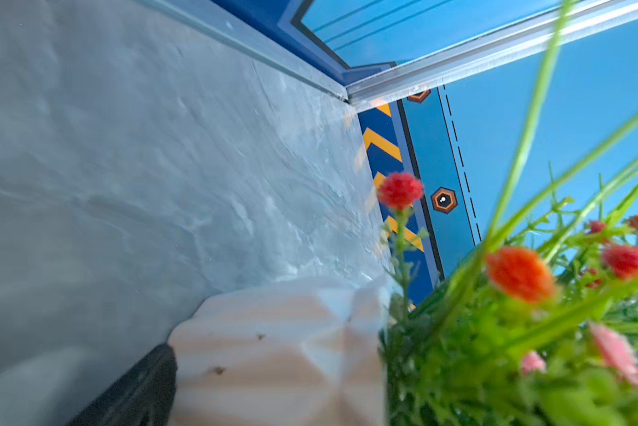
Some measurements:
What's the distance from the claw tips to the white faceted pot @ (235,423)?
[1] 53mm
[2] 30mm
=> [2] 30mm
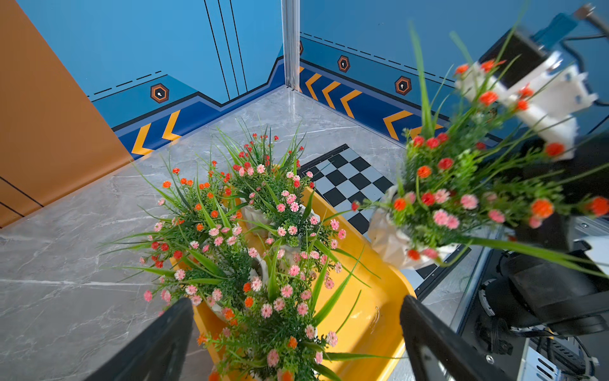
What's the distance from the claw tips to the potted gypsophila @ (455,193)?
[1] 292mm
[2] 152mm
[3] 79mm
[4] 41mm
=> [2] 152mm
